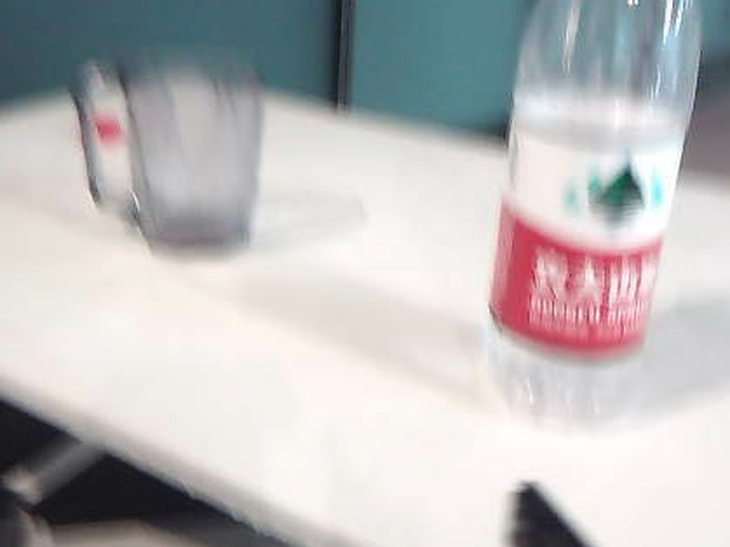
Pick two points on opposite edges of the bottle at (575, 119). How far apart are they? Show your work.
True size ≈ 6.0 cm
Endpoints: (513, 111), (684, 135)
Apparent size = √((684 − 513)² + (135 − 111)²) = 173 px
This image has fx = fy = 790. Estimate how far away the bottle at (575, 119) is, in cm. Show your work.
Depth = focal length × true size / apparent size = 790 × 6.0 / 173 = 27.4 cm
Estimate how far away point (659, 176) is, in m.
0.28
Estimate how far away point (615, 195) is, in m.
0.28
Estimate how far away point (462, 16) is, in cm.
242.1
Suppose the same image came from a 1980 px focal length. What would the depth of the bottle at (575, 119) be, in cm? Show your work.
Depth = focal length × true size / apparent size = 1980 × 6.0 / 173 = 68.7 cm
